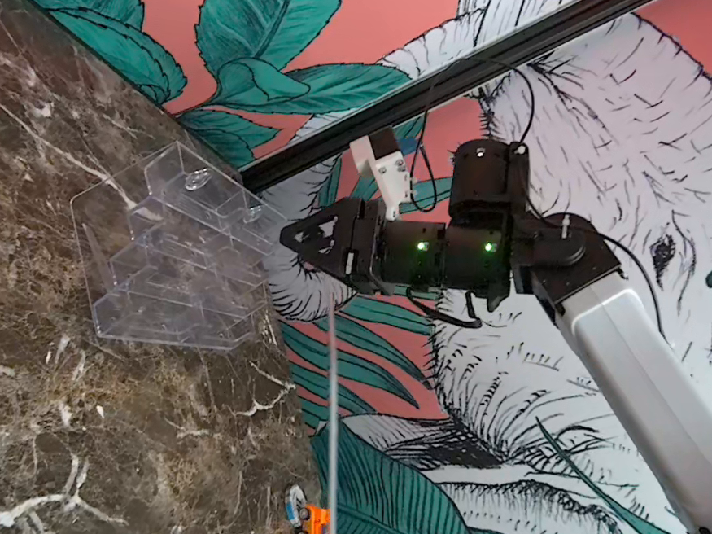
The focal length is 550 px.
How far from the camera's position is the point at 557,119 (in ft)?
2.542

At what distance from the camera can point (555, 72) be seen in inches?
31.22

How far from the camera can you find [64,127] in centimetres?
43.2

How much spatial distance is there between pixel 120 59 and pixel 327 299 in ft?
1.288

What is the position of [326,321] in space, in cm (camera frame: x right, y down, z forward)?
(-4.6, 7.7, 79.7)

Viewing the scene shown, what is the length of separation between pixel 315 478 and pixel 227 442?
0.646 feet

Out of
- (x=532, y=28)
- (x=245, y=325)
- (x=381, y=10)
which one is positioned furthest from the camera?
(x=532, y=28)

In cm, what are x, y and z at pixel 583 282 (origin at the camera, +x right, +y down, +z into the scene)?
(17.5, 1.2, 43.6)

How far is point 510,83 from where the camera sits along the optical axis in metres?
0.808

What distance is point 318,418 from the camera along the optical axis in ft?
2.534

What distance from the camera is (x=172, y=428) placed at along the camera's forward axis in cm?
42.5

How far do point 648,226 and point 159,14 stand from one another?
2.005 ft

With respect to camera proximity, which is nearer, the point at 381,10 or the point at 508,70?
the point at 381,10

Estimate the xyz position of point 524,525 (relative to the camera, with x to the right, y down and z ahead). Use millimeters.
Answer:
(205, 298, 666)

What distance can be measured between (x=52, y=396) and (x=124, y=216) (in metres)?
0.186

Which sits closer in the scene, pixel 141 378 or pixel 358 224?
pixel 141 378

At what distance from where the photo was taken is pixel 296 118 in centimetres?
79.2

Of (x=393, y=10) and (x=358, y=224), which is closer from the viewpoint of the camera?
(x=358, y=224)

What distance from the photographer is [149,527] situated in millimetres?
358

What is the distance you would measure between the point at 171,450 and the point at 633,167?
2.105 feet

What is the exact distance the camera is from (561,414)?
682mm

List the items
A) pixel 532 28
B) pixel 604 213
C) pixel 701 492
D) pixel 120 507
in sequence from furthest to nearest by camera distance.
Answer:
pixel 532 28
pixel 604 213
pixel 701 492
pixel 120 507

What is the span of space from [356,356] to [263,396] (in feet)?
0.681
